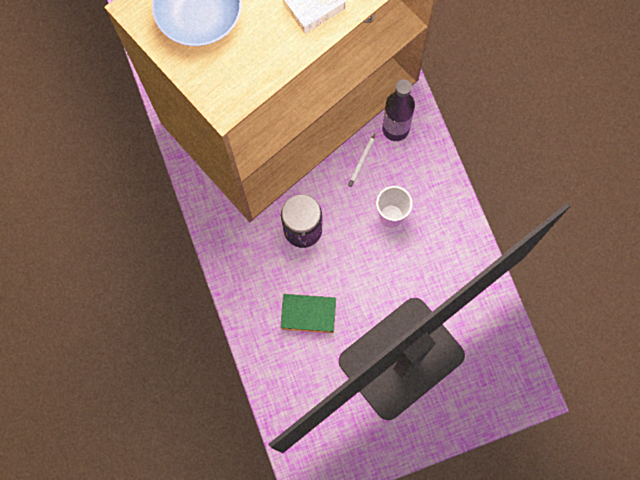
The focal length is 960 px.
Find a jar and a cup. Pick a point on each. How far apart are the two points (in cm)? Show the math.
Jar: pixel (302, 221), depth ≈ 189.6 cm
Cup: pixel (393, 206), depth ≈ 203.8 cm
Offset in the image plane ≈ 19.3 cm
Depth offset = 203.8 - 189.6 = 14.2 cm
Straight-line distance = sqrt(offset in the image plane^2 + depth offset^2) = sqrt(19.3^2 + 14.2^2) = 24.0 cm
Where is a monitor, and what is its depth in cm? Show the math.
Position in the image: (426, 373)
Edges: (401, 304), (454, 368)
Apparent span = sqrt((454 - 401)^2 + (368 - 304)^2) = 83 px
Real span ≈ 16.7 cm
Depth = focal length * real span / apparent span = 960 * 16.7 / 83 = 193.2 cm
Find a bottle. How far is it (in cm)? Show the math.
Position in the image: (398, 112)
Edges: (385, 107), (413, 113)
Apparent span = sqrt((413 - 385)^2 + (113 - 107)^2) = 29 px
Real span ≈ 5.6 cm
Depth = focal length * real span / apparent span = 960 * 5.6 / 29 = 185.4 cm
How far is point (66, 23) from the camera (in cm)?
306.3
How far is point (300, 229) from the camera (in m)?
1.893
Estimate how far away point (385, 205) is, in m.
2.027
